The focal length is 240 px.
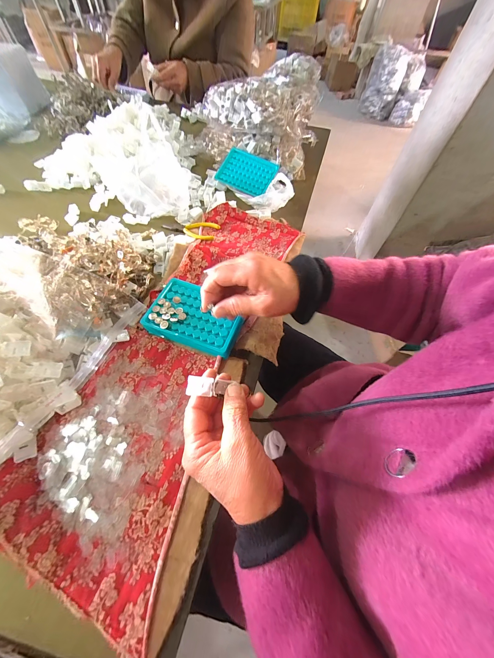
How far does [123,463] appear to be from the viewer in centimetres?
27.5

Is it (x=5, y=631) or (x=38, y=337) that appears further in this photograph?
(x=38, y=337)

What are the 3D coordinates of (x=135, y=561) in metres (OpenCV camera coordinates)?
(-0.109, 0.226, 0.233)

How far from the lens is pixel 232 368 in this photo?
0.345 metres

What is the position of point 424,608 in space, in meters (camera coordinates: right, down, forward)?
(0.103, 0.163, 0.139)

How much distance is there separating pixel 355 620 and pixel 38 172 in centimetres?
96.6

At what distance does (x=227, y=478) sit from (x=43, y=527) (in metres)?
0.204

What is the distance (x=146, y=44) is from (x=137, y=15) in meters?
0.070

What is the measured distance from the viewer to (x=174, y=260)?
427mm

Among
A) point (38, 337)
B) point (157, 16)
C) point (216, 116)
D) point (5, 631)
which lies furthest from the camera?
point (157, 16)

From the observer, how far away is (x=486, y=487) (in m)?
0.166

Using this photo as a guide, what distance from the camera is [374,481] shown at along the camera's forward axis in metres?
0.227

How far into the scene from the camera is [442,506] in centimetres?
17.6

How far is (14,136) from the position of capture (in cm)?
70.1

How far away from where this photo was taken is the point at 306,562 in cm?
18.8

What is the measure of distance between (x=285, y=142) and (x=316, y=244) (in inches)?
34.86

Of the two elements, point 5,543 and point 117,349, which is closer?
point 5,543

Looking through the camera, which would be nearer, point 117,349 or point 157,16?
point 117,349

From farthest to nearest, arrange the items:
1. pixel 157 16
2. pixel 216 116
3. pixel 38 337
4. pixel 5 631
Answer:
1. pixel 157 16
2. pixel 216 116
3. pixel 38 337
4. pixel 5 631

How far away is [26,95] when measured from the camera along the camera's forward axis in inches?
29.99

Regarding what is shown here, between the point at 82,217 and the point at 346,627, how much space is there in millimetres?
732

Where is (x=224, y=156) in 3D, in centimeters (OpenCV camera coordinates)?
(-5.8, -44.0, 60.8)

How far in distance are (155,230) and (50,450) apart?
40.2 cm
